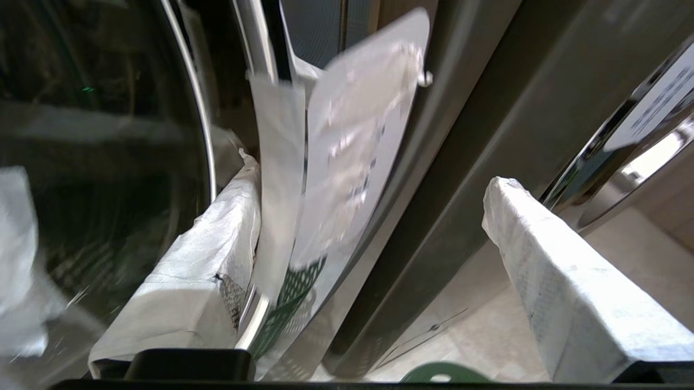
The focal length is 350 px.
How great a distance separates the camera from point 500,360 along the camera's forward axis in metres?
0.725

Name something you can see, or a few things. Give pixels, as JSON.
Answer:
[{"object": "white sticker", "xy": [358, 162]}]

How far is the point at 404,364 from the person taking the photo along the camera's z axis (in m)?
0.685

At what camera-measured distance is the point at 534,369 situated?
73.1 cm

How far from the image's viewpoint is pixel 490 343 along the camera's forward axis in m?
0.747
